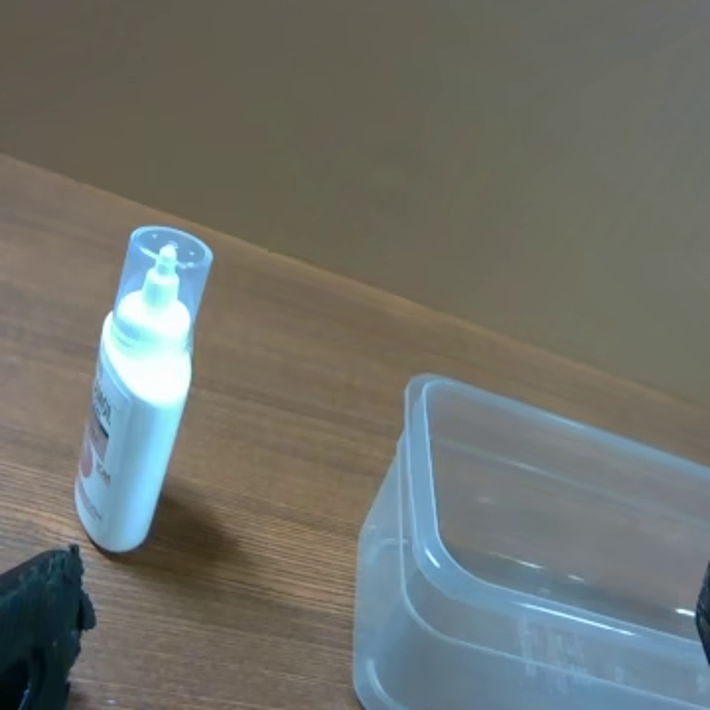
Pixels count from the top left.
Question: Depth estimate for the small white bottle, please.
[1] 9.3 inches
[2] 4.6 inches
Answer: [1]

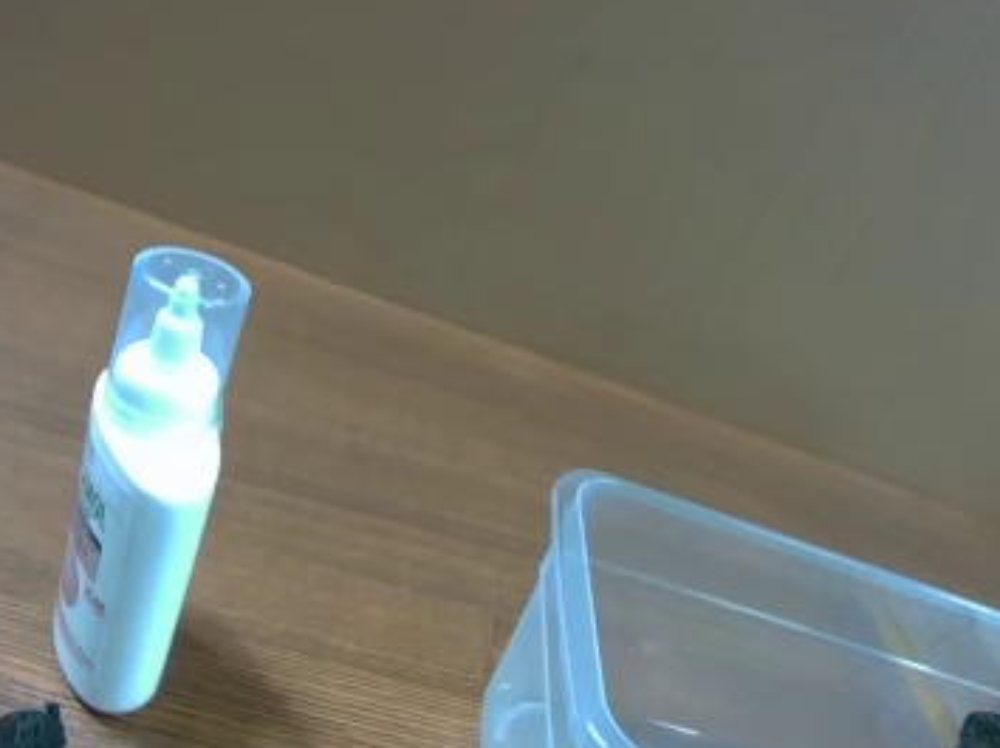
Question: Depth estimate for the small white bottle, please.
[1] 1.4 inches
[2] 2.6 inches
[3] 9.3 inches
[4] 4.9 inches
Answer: [3]

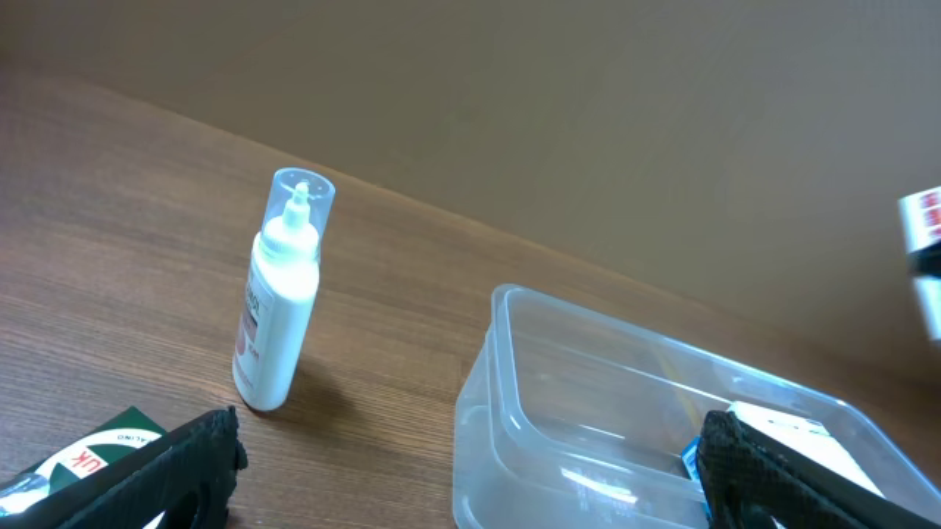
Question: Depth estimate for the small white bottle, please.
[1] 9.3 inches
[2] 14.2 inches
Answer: [1]

